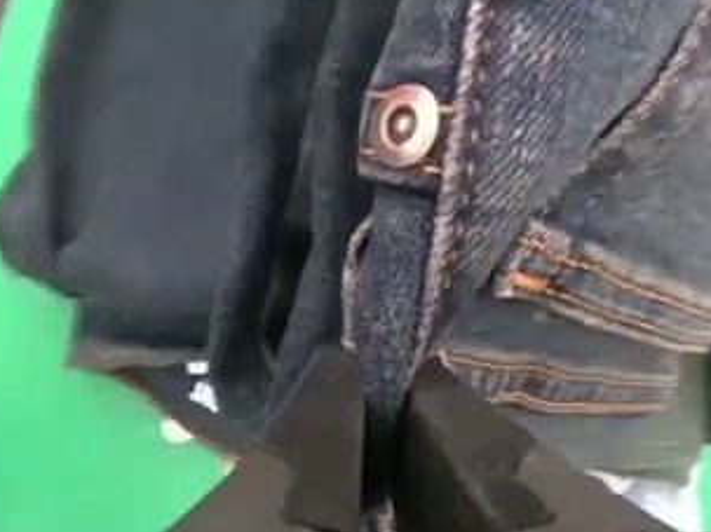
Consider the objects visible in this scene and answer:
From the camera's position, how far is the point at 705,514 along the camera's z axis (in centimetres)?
37.0

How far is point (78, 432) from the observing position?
1.139 ft

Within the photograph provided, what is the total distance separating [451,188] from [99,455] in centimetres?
30.1

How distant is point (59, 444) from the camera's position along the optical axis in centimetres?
34.7

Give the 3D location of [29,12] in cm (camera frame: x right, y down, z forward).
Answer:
(-14.7, -11.4, 33.1)

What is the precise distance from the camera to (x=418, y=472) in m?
0.088

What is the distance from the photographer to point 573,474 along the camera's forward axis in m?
0.068

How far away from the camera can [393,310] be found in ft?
0.316

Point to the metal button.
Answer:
[404, 125]

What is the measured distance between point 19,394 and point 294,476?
323 mm

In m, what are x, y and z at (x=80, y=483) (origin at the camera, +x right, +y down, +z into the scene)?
(-0.129, 0.102, 0.346)

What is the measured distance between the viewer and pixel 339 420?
0.254ft

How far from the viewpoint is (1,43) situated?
333mm
